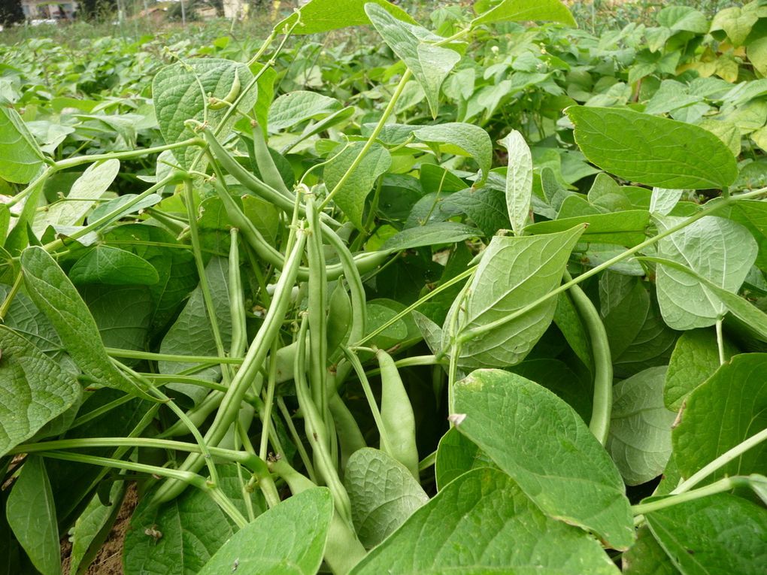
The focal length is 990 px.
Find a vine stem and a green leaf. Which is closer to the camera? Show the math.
Vine stem: pixel (370, 139), depth ≈ 50.6 cm
Green leaf: pixel (546, 452), depth ≈ 37.1 cm
Comparison: 37.1 < 50.6
Closer to the camera: green leaf
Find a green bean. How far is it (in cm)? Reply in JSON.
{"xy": [246, 367], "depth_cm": 43.6}
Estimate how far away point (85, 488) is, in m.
0.46
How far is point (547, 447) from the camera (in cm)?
37.4
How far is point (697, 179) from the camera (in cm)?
46.1
